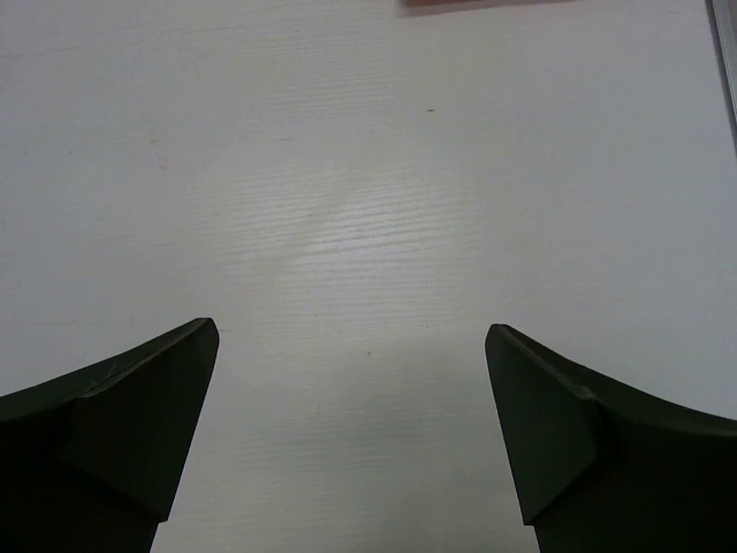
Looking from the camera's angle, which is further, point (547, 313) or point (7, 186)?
point (7, 186)

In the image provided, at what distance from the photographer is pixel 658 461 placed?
0.061 meters

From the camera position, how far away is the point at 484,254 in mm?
290

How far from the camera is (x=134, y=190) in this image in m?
0.322

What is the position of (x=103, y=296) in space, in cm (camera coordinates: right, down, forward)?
(-18.6, 0.9, 31.3)

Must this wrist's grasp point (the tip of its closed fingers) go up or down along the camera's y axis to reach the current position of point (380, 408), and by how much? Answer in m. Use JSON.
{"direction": "down", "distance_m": 0.062}

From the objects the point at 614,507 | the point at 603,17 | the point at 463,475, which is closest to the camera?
the point at 614,507

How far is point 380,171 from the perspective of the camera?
305 millimetres

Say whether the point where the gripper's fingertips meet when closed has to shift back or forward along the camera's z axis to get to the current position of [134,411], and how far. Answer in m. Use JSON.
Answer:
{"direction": "back", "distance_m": 0.051}

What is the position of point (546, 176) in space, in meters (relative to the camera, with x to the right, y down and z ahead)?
(0.116, -0.070, 0.293)

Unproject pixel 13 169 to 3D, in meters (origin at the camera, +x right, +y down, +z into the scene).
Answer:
(-0.267, -0.085, 0.335)

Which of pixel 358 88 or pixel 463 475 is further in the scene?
pixel 358 88

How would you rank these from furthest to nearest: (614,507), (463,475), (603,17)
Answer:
(603,17), (463,475), (614,507)

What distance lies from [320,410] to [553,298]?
0.162 m

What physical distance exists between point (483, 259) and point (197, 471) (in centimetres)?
22.9

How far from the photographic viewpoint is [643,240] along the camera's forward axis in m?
0.280

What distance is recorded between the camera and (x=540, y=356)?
0.357ft

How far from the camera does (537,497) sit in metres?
0.105

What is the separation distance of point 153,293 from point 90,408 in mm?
247

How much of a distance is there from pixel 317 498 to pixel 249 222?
184 mm

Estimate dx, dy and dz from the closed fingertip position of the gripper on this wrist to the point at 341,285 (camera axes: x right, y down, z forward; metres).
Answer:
(-0.012, -0.015, 0.147)

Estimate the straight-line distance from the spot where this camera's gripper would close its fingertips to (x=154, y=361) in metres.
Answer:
0.062

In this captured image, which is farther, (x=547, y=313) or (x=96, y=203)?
(x=96, y=203)

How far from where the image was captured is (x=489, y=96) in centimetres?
30.5

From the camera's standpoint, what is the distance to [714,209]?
0.915 feet

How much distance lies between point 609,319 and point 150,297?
0.301 metres

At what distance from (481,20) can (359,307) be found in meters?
0.219
